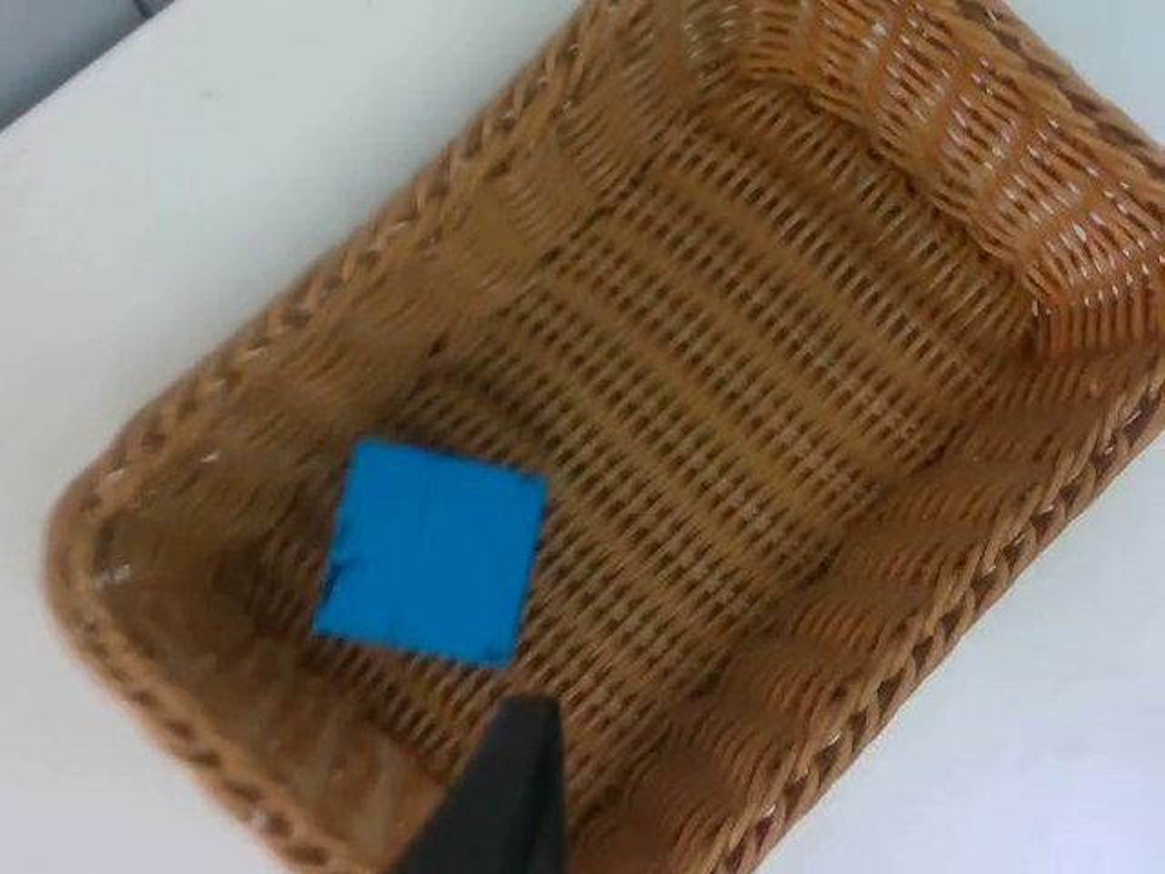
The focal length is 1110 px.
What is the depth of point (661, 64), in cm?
32.4
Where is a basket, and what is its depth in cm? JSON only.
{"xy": [874, 237], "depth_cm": 34.4}
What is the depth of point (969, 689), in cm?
35.4
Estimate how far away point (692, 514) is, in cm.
33.3
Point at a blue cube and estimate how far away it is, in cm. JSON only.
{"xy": [432, 552], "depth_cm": 27.4}
